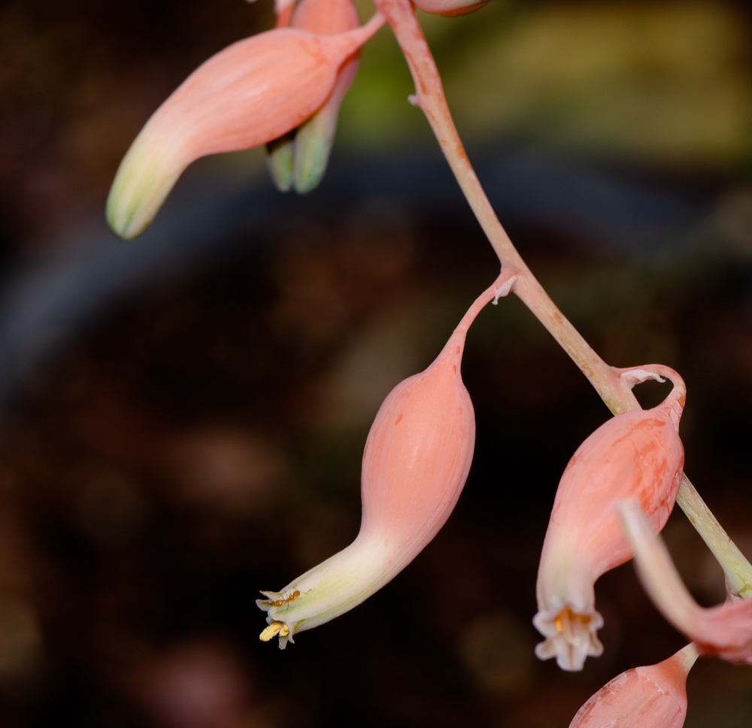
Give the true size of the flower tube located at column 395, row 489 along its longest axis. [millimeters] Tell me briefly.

33 mm or so.

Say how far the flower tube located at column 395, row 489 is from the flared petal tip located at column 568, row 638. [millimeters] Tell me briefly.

Around 17 mm.

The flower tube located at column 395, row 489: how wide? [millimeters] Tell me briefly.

It's about 7 mm across.

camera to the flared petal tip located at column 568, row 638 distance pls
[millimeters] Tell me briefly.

That's 83 mm.

